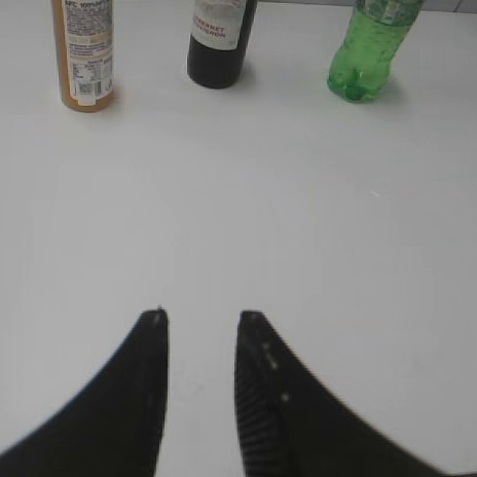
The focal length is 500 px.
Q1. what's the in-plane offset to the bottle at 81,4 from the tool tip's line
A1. 8.9 cm to the left and 8.2 cm up, roughly.

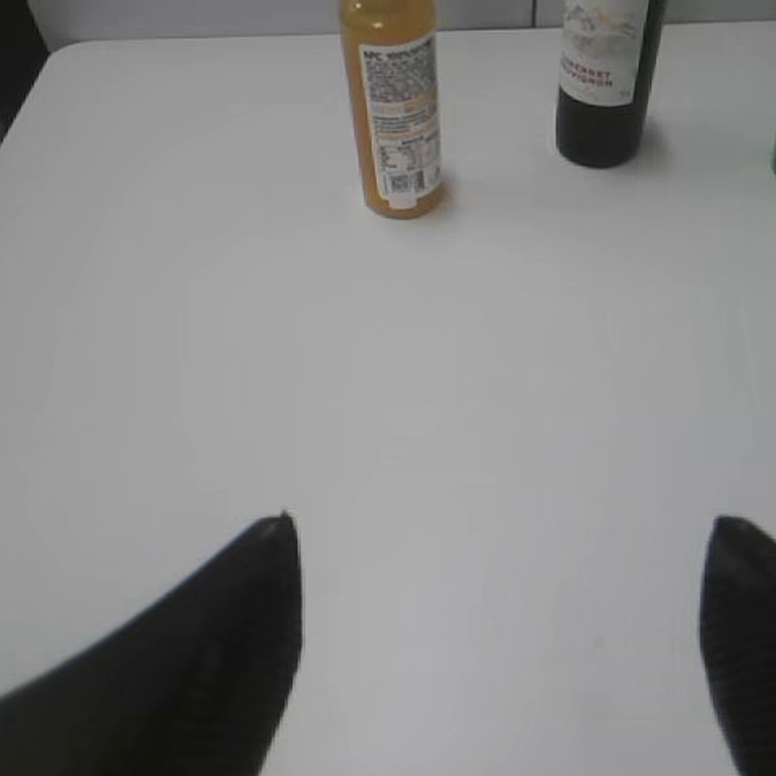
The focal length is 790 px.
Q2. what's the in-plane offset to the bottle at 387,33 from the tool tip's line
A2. 5.2 cm to the left and 8.2 cm up, roughly.

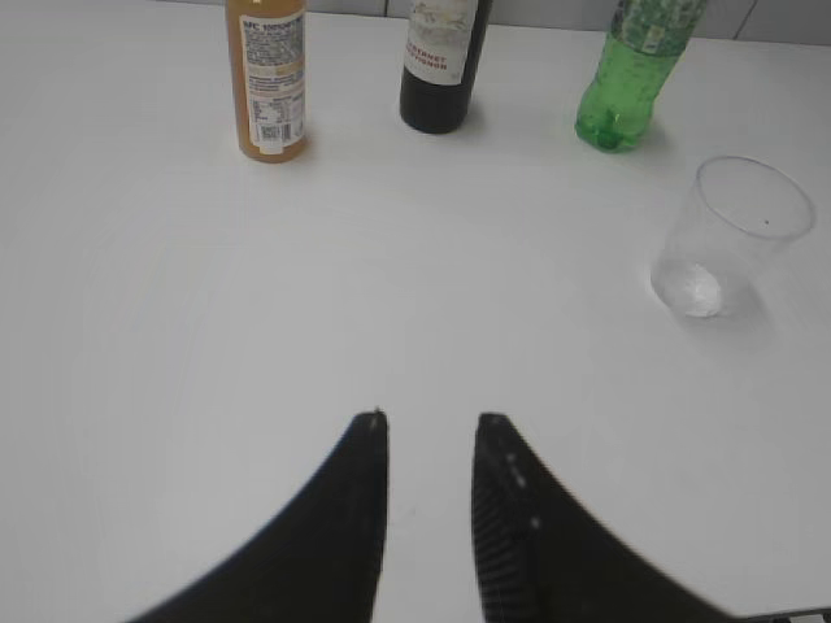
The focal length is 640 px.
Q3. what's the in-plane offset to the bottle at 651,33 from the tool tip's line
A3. 16.8 cm to the right and 7.9 cm up, roughly.

